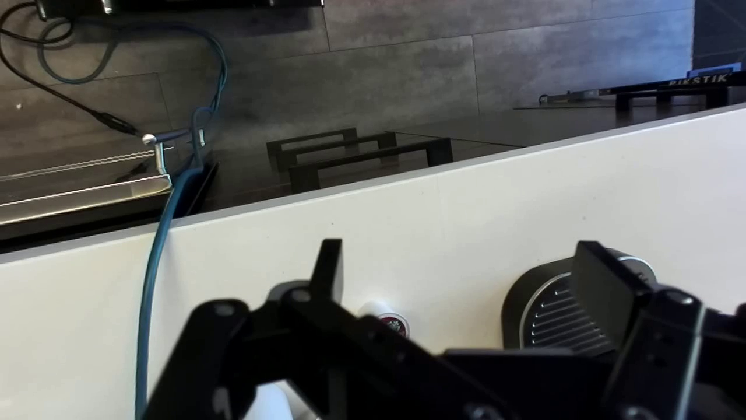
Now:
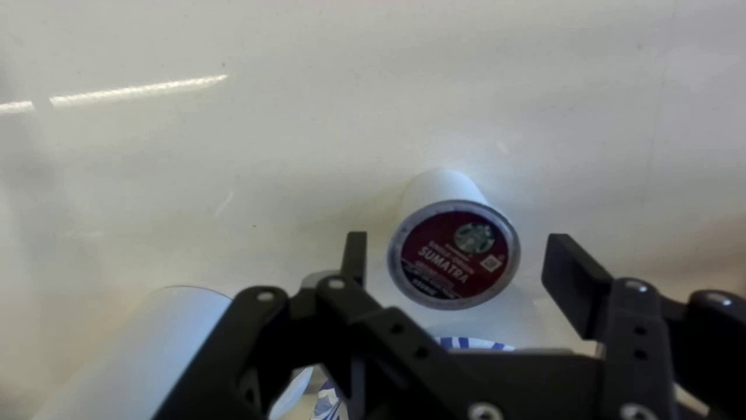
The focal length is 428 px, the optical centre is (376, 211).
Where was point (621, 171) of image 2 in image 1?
[440, 291]
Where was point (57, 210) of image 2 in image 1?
hidden
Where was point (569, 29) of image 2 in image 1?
[411, 244]
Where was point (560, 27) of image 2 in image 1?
[408, 244]
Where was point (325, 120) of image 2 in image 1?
hidden
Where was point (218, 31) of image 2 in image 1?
[282, 260]
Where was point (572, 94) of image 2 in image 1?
[417, 265]
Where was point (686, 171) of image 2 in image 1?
[463, 287]
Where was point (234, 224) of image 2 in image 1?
hidden
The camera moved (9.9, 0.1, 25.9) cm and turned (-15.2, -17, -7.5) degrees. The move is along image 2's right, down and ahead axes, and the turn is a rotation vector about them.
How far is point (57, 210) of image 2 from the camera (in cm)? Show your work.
Match in image 1: hidden, so can't triangulate
Estimated depth ≈ 20.9 cm
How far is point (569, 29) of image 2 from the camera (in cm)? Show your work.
Match in image 1: (411, 244)
Lens distortion: small
Corrected for the turn = (411, 244) rotated by (15.2, 17, 7.5) degrees = (551, 141)
Shift in y = 141 − 29 = 112 px
Pixels from centre = 141 − 211 = -70 px
Depth = (focal length × move down − pixels from centre × move ahead) / shift = (428 × 0.1 − (-70) × 25.9) / 112 = (42.8 − (-1813)) / 112 = 1855.8 / 112 = 16.6 cm
